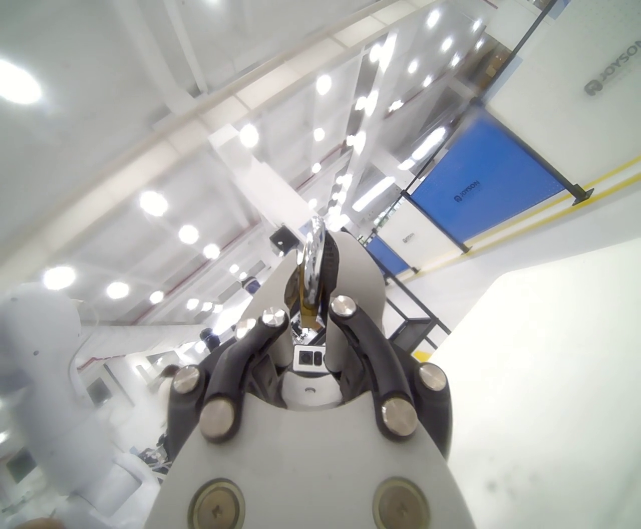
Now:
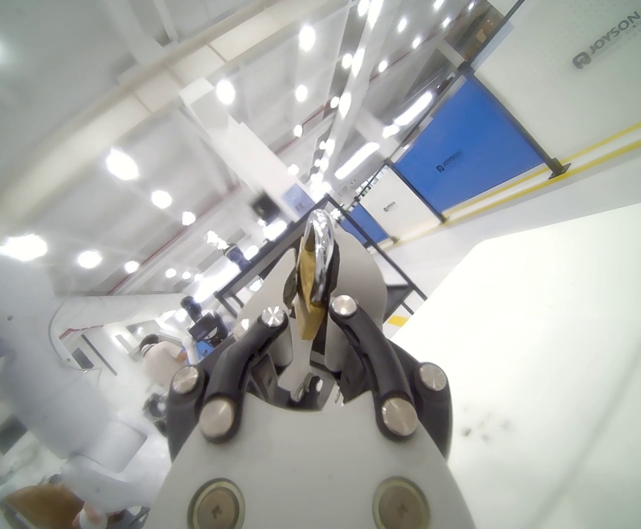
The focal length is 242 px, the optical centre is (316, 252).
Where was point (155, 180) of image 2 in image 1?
[183, 216]
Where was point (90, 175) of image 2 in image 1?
[124, 211]
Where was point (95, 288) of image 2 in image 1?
[121, 318]
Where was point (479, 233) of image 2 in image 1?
[504, 262]
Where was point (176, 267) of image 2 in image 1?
[198, 298]
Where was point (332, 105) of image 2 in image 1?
[349, 143]
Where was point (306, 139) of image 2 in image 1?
[324, 174]
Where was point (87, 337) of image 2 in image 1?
[109, 366]
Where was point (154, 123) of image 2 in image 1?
[185, 165]
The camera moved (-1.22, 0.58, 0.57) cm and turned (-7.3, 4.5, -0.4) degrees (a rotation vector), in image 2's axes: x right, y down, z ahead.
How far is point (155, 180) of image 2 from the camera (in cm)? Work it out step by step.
Match in image 1: (183, 216)
Lens distortion: small
Without the rotation = (183, 216) rotated by (7.3, -4.5, 0.4) degrees = (153, 180)
Parallax in x = 153 - 155 = -2 px, too small to triangulate
Depth ≈ 390.5 cm
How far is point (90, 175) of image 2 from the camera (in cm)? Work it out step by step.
Match in image 1: (124, 211)
Lens distortion: too large to triangulate
Depth ≈ 305.3 cm
